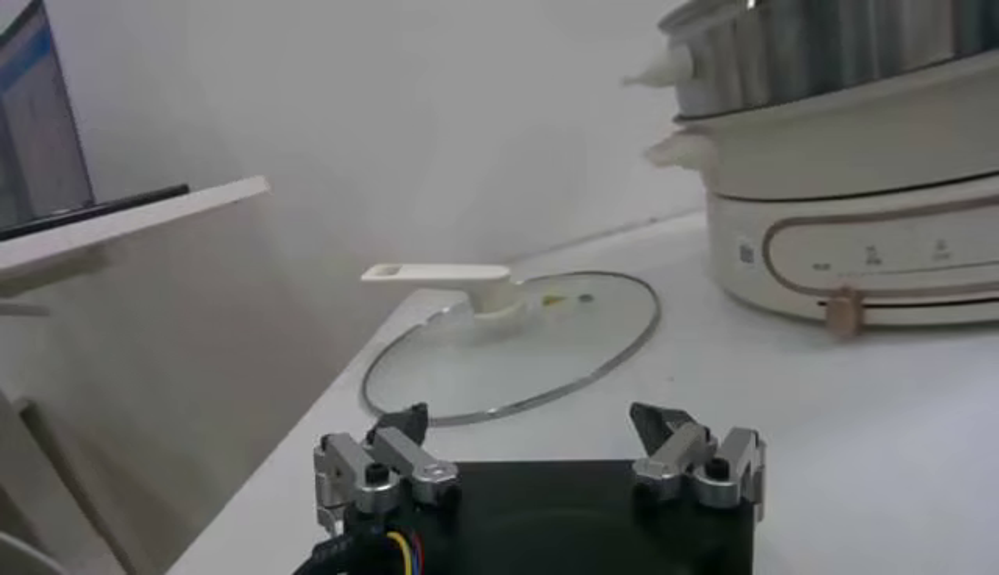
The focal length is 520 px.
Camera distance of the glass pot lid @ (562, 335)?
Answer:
Its depth is about 44.8cm.
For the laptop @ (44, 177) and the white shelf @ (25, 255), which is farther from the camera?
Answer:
The laptop, by depth.
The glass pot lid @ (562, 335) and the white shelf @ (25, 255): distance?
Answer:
It comes to 40.2cm.
